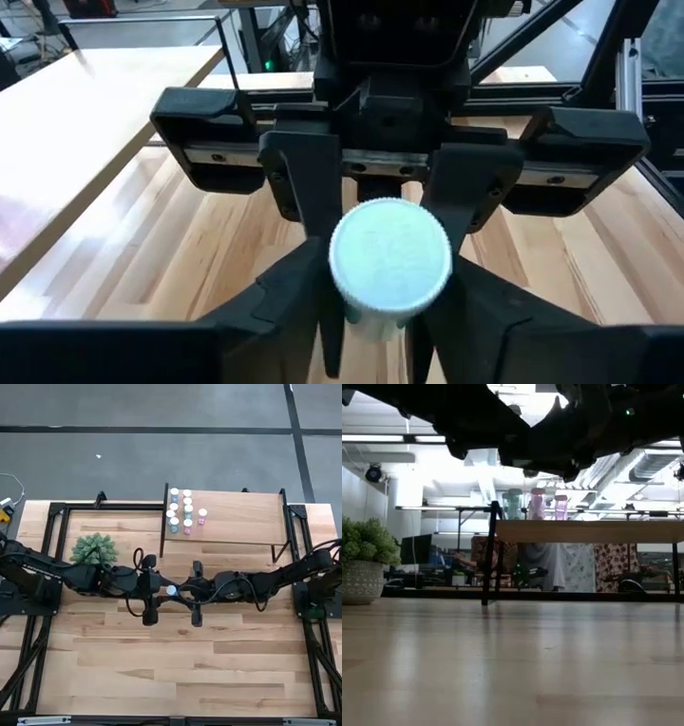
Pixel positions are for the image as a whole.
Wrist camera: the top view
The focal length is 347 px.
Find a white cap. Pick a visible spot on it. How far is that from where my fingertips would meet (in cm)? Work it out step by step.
Where the fingertips would meet: at (376, 254), depth: about 11.0 cm
White cap: at (390, 256), depth: about 7.8 cm
Forward = object depth - fingertip depth = 7.8 - 11.0 = -3.2 cm
Right of the fingertips: about 0.0 cm
Down from the fingertips: about -0.5 cm
Straight-line distance = sqrt(forward^2 + right^2 + down^2) = sqrt((-3.2)^2 + 0.0^2 + (-0.5)^2) = 3.2 cm
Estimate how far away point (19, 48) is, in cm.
302.0
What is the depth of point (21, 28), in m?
3.19
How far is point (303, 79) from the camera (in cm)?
64.2
